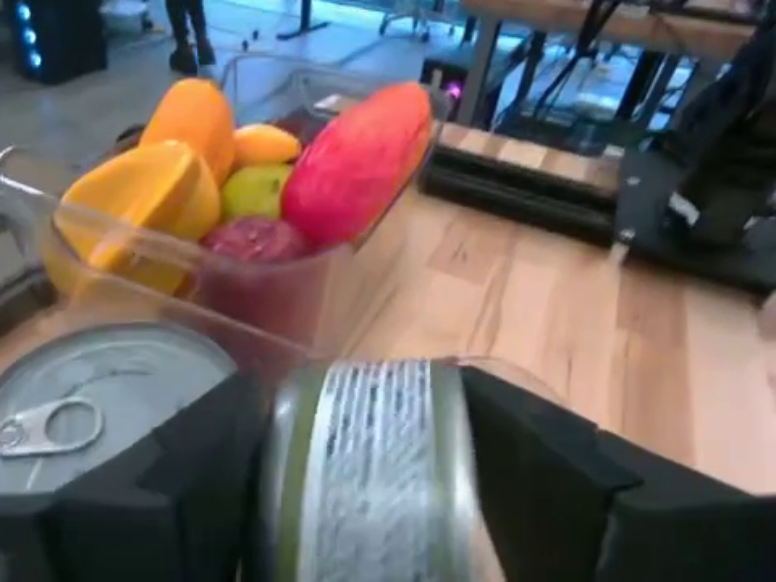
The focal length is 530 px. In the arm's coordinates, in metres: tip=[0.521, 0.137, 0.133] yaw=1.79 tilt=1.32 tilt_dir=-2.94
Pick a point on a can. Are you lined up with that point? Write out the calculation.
Can: pixel (361, 461)
Where the gripper would land if lowered straight down: below the image
Gap right in the image: about -0.004 m
Gap up in the image: about -0.029 m, after correcting for the viewing angle (in raw pixels, the point is above the landing spot)
Image right, in the arm's axes = (cos(yaw), sin(yaw)) = (cos(1.79), sin(1.79)) = (-0.217, 0.976)
Image up, in the arm's axes = (-sin(yaw), cos(yaw)) = (-0.976, -0.217)
Move = gap right * image right + gap up * image up = -0.004 * (-0.217, 0.976) + (-0.029) * (-0.976, -0.217) = (0.029, 0.002) m
Goal = tip + move = (0.521, 0.137) + (0.029, 0.002) = (0.550, 0.139) m
Length of the move = sqrt(0.029^2 + 0.002^2) = 0.029 m
Lined up (within 0.02 m)? 0.029 >= 0.02, so no
